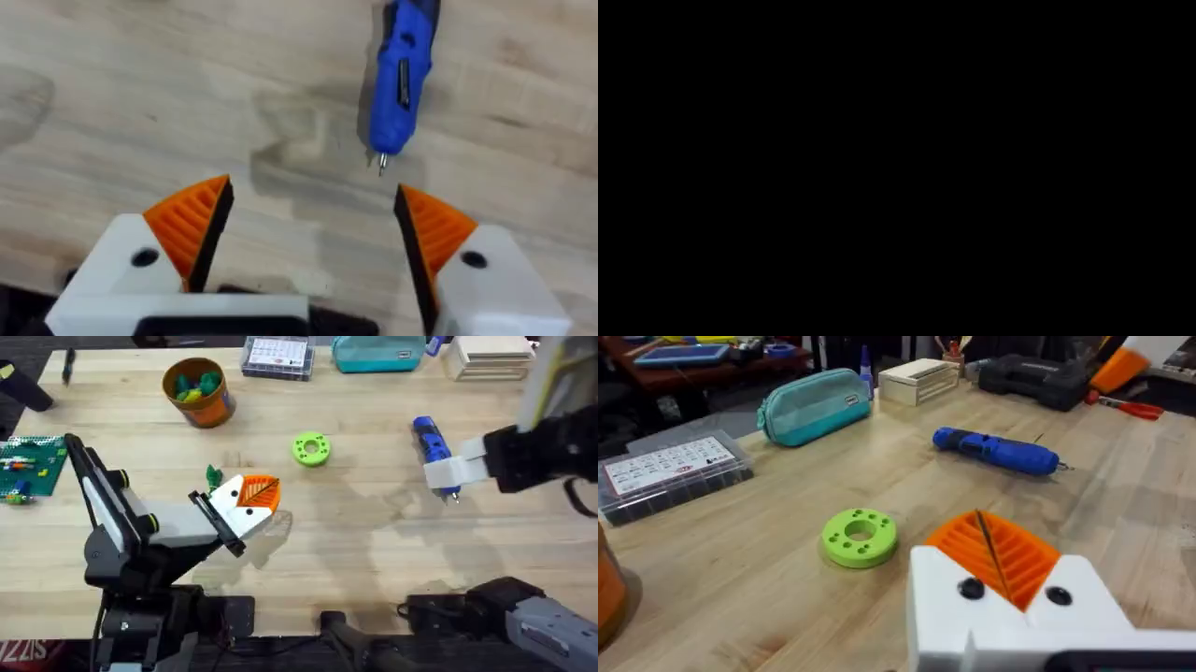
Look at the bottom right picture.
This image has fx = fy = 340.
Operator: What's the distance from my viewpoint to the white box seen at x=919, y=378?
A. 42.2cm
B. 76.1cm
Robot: B.
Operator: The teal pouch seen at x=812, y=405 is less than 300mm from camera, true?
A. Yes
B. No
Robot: B.
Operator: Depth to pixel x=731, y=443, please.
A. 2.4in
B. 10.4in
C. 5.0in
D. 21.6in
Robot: D.
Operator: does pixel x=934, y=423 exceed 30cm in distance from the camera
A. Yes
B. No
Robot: A.
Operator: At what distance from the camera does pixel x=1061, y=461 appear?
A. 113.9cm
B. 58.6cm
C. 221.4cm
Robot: B.
